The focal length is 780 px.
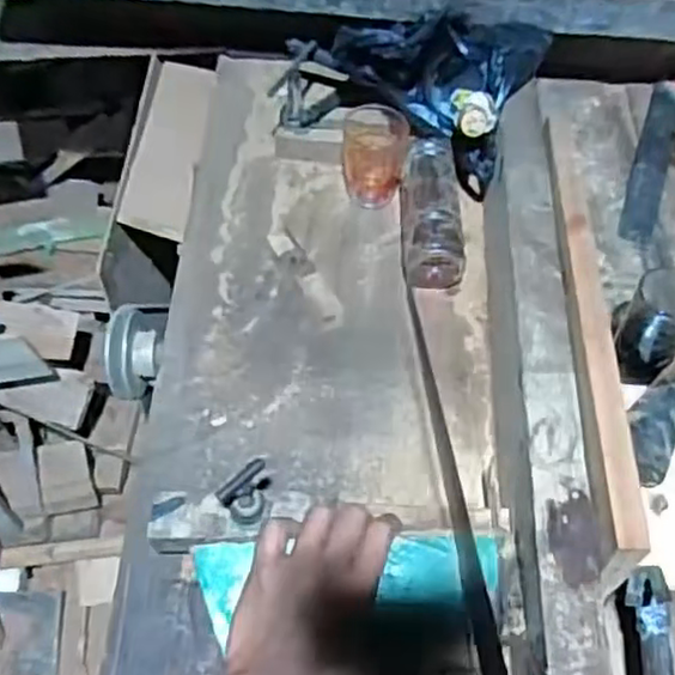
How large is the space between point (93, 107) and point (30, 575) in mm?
830

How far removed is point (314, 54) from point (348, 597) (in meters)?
0.639

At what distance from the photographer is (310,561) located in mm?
522

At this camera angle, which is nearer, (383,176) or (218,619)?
(218,619)

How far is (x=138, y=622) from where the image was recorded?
1.937ft

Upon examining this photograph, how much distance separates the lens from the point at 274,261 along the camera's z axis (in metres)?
0.813

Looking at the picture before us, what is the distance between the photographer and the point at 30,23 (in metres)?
1.031

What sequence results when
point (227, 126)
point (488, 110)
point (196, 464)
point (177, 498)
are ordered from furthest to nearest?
point (227, 126), point (488, 110), point (196, 464), point (177, 498)

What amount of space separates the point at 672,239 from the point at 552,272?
0.838 feet

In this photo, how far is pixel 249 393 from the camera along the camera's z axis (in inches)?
28.38

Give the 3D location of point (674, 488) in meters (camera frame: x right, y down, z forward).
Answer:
(0.289, 0.130, 0.643)

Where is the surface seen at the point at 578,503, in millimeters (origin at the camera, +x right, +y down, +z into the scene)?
(174, 120, 545)

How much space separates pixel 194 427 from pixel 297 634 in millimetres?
252

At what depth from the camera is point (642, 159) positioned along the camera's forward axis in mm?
923

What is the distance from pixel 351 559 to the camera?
0.523 meters

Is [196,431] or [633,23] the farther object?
[633,23]

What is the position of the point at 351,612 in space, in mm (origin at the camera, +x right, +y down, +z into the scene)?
(9, 182, 503)

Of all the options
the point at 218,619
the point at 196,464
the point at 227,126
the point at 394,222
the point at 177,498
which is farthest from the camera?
the point at 227,126

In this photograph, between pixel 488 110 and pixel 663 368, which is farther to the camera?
pixel 488 110

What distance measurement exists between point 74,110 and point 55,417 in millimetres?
569

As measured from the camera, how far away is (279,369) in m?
0.739

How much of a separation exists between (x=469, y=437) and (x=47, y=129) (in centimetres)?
111.0

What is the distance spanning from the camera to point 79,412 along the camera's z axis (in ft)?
4.240
